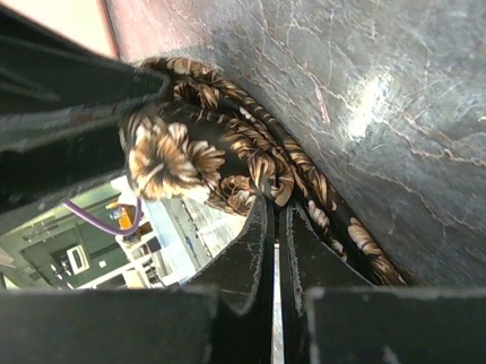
sideways move to the fabric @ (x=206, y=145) - left by 0.024 m
remaining end effector advance to the fabric - 0.013 m
